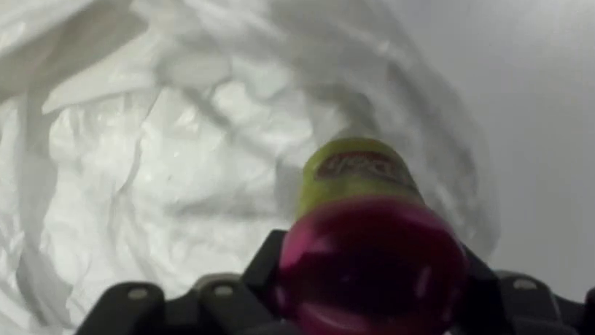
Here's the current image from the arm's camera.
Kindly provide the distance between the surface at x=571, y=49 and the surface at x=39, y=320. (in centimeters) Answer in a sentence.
I get 31.7cm.

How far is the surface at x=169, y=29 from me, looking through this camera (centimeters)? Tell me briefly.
Around 20.5cm.

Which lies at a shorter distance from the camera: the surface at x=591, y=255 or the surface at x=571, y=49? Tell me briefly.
Should be the surface at x=571, y=49.

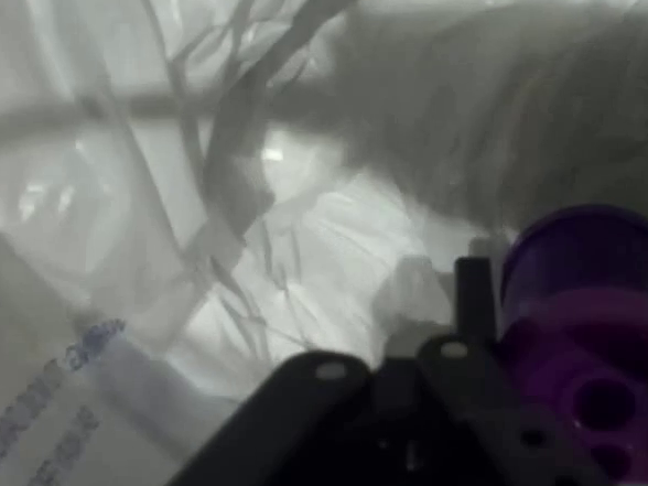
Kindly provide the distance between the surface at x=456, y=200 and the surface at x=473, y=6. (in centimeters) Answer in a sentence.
I get 4.7cm.

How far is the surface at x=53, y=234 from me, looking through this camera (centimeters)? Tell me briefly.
Around 17.3cm.

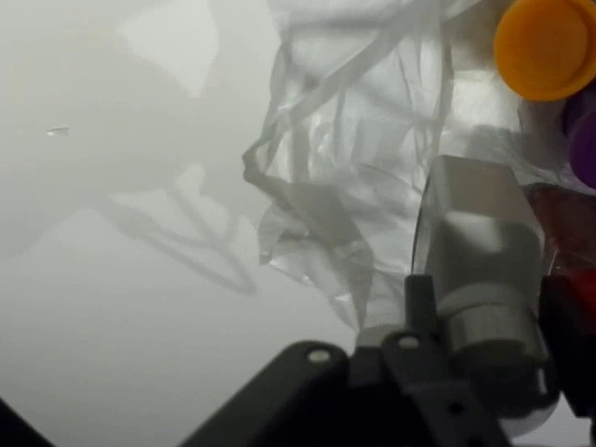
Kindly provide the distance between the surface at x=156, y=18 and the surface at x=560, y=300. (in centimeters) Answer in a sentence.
I get 29.3cm.

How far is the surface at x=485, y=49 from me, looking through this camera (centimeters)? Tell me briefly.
Around 31.1cm.

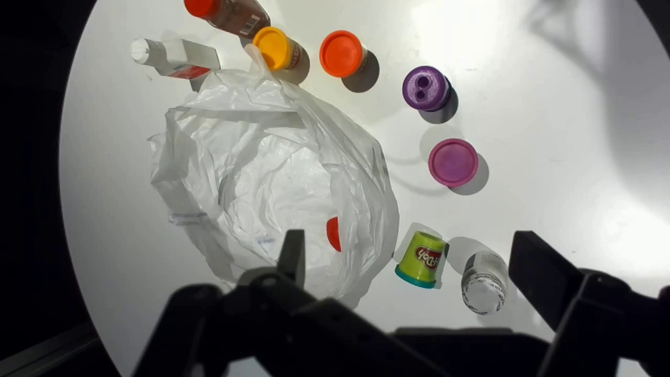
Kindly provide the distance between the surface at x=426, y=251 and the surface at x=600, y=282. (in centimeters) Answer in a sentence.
I get 32.9cm.

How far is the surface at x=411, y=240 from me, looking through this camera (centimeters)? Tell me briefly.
Around 46.5cm.

